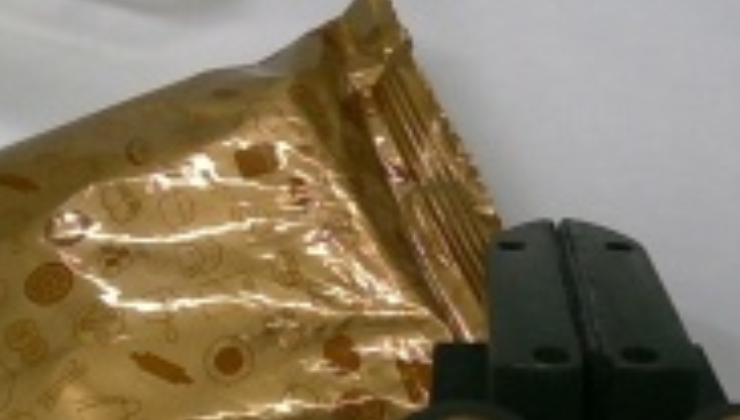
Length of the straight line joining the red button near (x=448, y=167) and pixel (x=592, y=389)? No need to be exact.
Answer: Not in the image
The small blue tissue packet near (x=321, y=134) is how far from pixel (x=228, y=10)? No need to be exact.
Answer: Small blue tissue packet not visible
